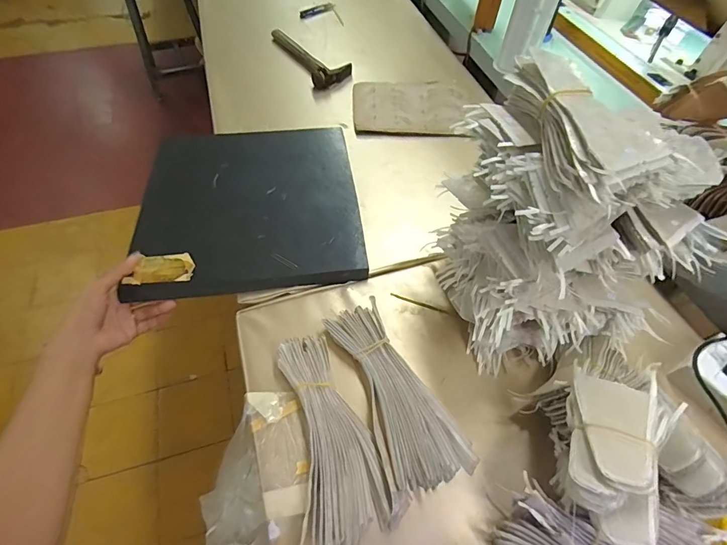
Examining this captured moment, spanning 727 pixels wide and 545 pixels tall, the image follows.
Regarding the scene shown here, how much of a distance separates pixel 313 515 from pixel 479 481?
0.526 feet

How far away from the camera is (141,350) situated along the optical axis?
1218 mm

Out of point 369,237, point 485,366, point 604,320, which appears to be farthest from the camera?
point 369,237

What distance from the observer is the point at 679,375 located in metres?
0.434

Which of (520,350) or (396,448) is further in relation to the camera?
(520,350)

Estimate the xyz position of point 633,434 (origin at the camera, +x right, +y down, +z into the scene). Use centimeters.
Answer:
(21.0, 12.7, 30.6)

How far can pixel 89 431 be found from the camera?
1.014 m

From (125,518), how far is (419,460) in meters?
0.959

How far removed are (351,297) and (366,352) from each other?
0.285ft

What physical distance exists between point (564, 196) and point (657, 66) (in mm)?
688

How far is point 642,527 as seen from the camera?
27.2 cm

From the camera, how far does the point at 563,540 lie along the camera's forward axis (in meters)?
0.302

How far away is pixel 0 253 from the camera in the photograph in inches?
54.66

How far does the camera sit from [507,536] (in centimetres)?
33.5

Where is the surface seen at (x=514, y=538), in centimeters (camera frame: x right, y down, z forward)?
(12.7, 22.5, 33.2)

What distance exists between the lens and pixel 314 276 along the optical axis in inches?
19.79

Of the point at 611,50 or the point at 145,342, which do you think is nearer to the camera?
the point at 611,50

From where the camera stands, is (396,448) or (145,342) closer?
(396,448)

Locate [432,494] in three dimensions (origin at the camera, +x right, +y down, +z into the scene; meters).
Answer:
(0.066, 0.213, 0.376)

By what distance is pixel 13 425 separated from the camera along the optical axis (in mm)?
364

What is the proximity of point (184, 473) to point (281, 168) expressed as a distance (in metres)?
0.876

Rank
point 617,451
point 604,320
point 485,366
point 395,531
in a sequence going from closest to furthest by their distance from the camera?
1. point 617,451
2. point 395,531
3. point 604,320
4. point 485,366

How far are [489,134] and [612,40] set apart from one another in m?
0.685
